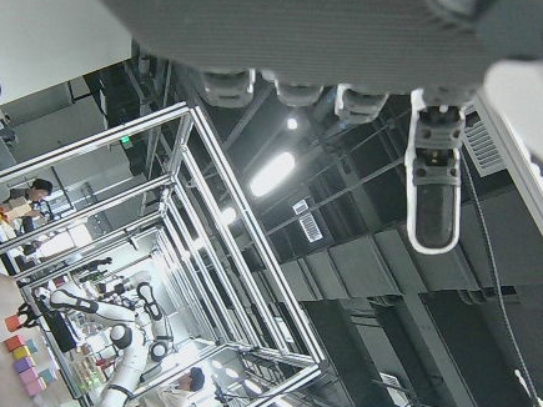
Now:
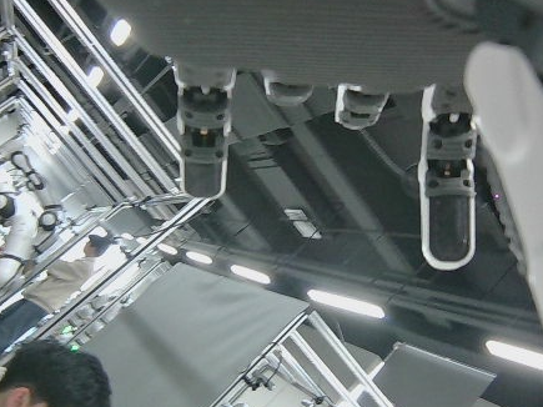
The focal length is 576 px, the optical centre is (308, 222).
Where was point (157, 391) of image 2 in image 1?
out of view
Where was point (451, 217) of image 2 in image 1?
moved
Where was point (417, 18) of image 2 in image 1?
on the gripper
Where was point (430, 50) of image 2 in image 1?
on the gripper
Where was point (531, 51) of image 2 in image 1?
on the gripper
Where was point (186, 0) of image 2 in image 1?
on the gripper
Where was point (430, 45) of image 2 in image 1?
on the gripper
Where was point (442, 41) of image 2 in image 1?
on the gripper
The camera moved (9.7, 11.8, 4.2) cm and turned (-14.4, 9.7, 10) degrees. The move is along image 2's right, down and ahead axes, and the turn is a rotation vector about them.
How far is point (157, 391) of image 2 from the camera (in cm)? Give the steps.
Same point in image 1: out of view, so can't triangulate
Estimated depth: about 258.9 cm
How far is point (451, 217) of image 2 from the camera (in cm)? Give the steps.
Same point in image 1: it moved, so can't triangulate
Estimated depth: about 20.4 cm
